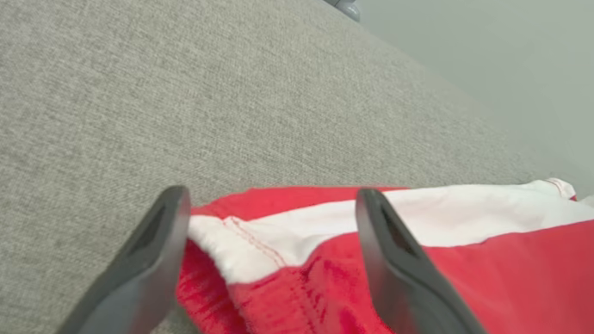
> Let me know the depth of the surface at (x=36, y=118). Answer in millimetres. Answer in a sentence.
Relative to the camera, the surface at (x=36, y=118) sits at a depth of 123mm.
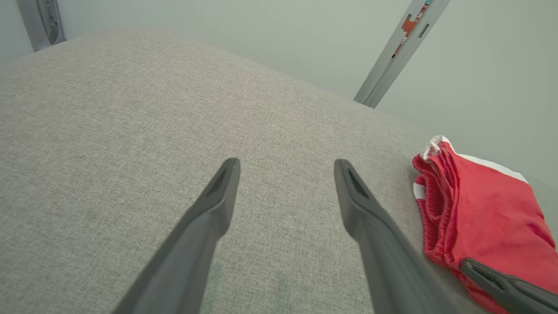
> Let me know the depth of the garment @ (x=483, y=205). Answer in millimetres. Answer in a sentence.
Relative to the camera, the garment @ (x=483, y=205) sits at a depth of 212mm.
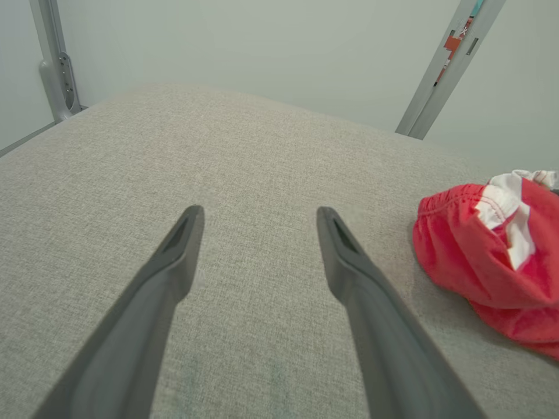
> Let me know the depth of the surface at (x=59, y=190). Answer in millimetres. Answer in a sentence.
Relative to the camera, the surface at (x=59, y=190) sits at a depth of 217mm.
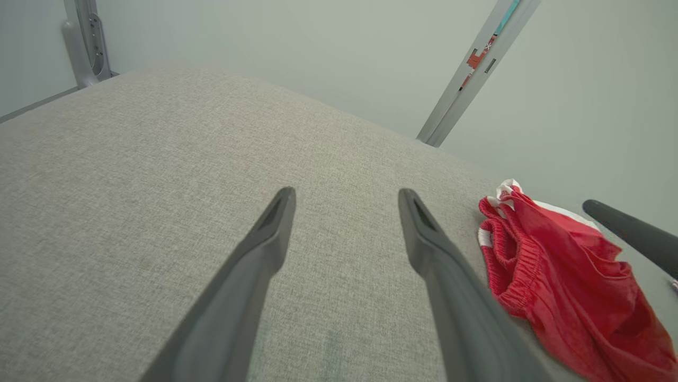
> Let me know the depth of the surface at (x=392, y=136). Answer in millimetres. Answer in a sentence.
Relative to the camera, the surface at (x=392, y=136) sits at a depth of 413mm.
